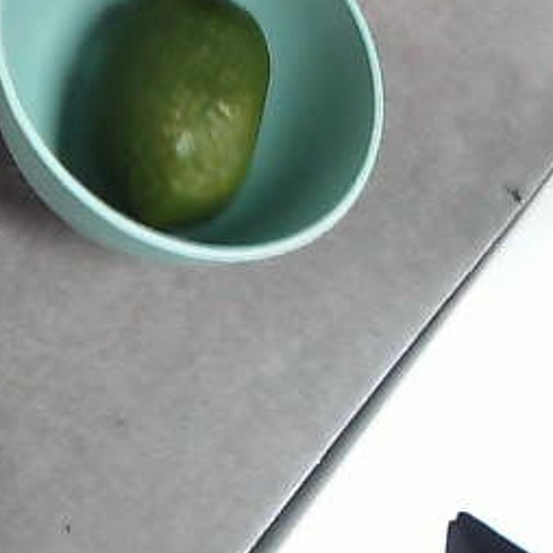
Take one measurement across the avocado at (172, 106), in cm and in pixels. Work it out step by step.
Actual size ≈ 5.1 cm
Edge pixels: (106, 104), (263, 110)
Size in pixels = √((263 − 106)² + (110 − 104)²) = 157 px
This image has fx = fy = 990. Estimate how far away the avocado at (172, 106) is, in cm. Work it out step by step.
Distance from the camera = focal length × actual size ÷ size in pixels = 990 × 5.1 ÷ 157 = 32.2 cm
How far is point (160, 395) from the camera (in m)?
0.331
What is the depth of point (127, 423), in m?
0.324
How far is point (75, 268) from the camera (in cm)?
33.3
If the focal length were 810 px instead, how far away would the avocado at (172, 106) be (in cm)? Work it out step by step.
Distance from the camera = focal length × actual size ÷ size in pixels = 810 × 5.1 ÷ 157 = 26.3 cm
